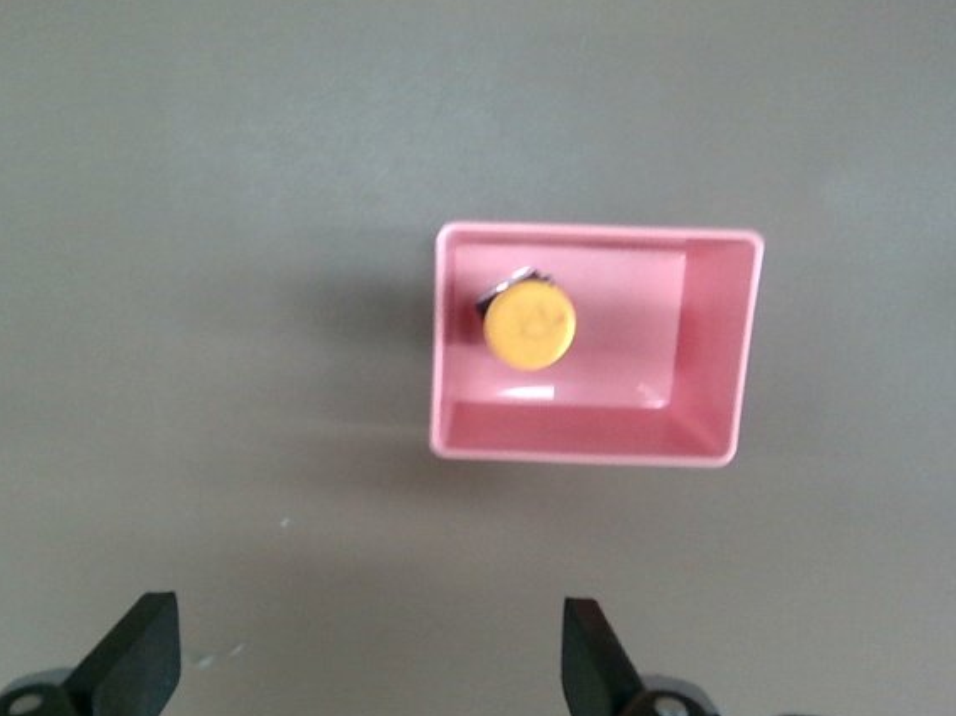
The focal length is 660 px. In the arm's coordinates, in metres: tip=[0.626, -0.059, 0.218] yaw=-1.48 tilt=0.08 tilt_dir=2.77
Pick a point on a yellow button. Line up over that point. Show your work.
Yellow button: pixel (526, 326)
Going straight down, the gripper lands at: (411, 406)
Error right in the image ≈ 0.054 m
Error up in the image ≈ 0.055 m
Image right, in the arm's axes = (cos(yaw), sin(yaw)) = (cos(-1.48), sin(-1.48)) = (0.091, -0.996)
Image up, in the arm's axes = (-sin(yaw), cos(yaw)) = (0.996, 0.091)
Move = error right × image right + error up × image up = 0.054 × (0.091, -0.996) + 0.055 × (0.996, 0.091) = (0.060, -0.049) m
Goal = tip + move = (0.626, -0.059) + (0.060, -0.049) = (0.686, -0.108) m
Distance to move = √(0.060² + (-0.049)²) = 0.077 m
Lined up before moving (within 0.02 m)? 0.077 ≥ 0.02, so no
